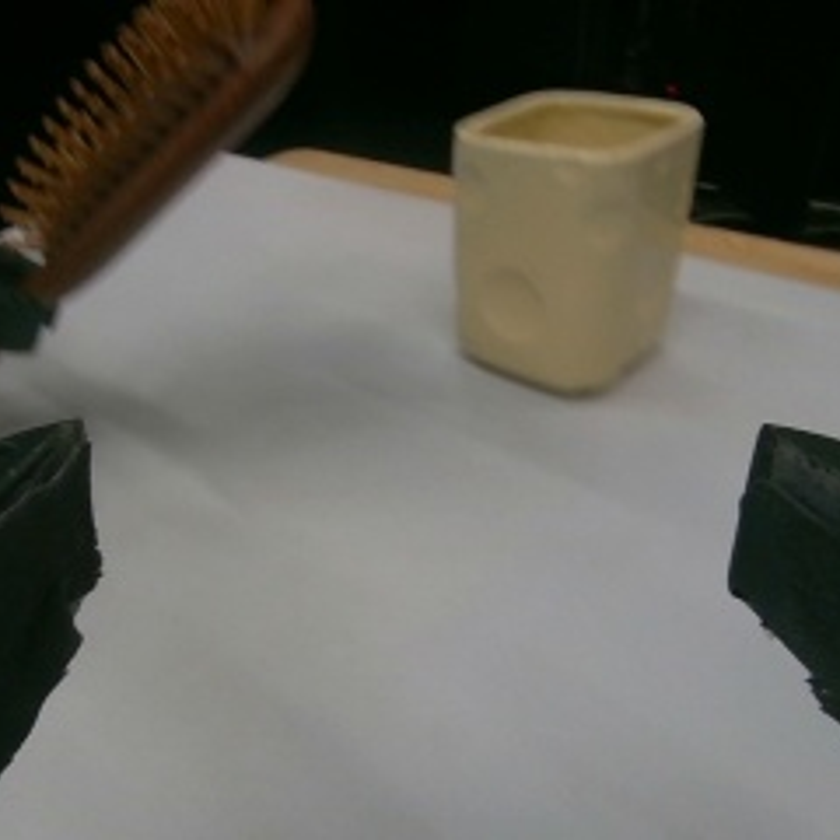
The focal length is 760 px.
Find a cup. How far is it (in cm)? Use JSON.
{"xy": [575, 225], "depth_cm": 29.1}
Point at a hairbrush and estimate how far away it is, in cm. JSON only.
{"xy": [152, 106], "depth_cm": 24.7}
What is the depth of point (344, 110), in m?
1.564
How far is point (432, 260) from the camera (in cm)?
47.4
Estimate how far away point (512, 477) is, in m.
0.301
